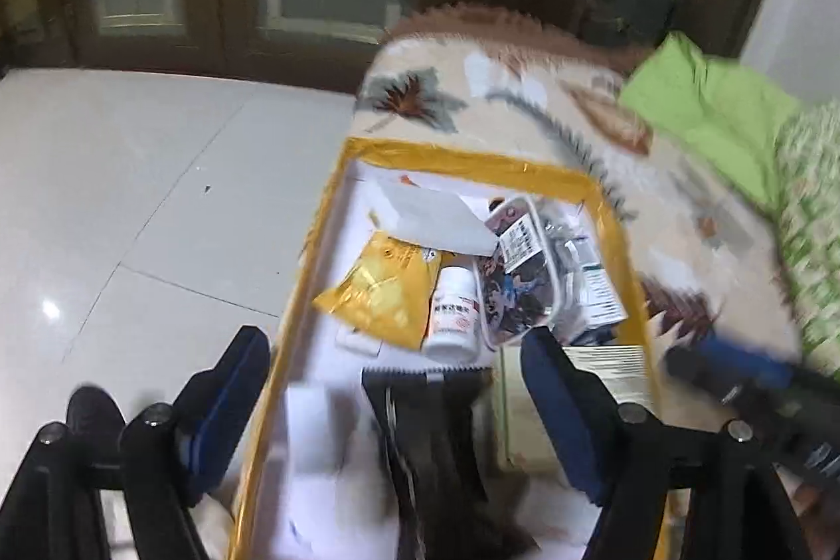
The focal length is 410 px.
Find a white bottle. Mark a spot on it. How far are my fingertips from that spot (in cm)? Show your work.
Where the fingertips would meet: at (395, 327), depth ≈ 13.1 cm
White bottle: at (451, 339), depth ≈ 22.8 cm
Forward = object depth - fingertip depth = 22.8 - 13.1 = 9.7 cm
Right of the fingertips ≈ 3.3 cm
Down from the fingertips ≈ 3.4 cm
Distance = √(forward² + right² + down²) = √(9.7² + 3.3² + 3.4²) = 10.8 cm
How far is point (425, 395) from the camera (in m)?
0.199
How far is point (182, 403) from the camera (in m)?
0.076
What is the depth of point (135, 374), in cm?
58.2
